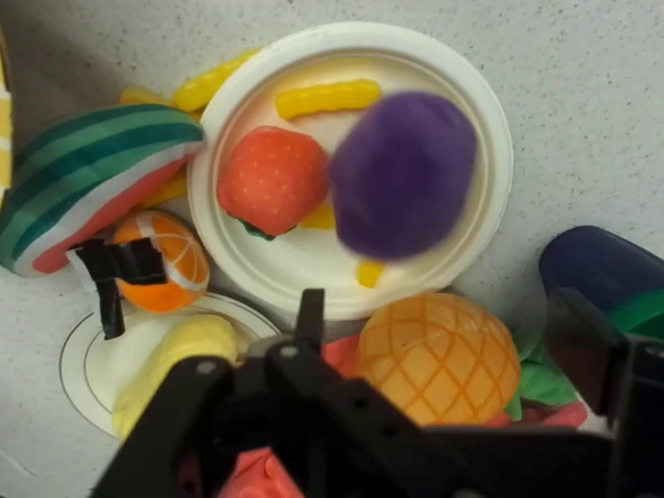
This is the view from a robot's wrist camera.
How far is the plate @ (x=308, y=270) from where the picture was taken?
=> About 31.6 centimeters from the camera.
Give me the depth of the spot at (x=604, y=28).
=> The depth is 25.8 centimeters.
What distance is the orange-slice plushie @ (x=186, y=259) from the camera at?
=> About 26.4 centimeters.
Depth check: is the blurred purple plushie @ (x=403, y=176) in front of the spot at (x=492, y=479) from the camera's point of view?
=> Nope.
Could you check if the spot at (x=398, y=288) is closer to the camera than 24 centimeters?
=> Nope.
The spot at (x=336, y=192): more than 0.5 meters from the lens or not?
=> Nope.
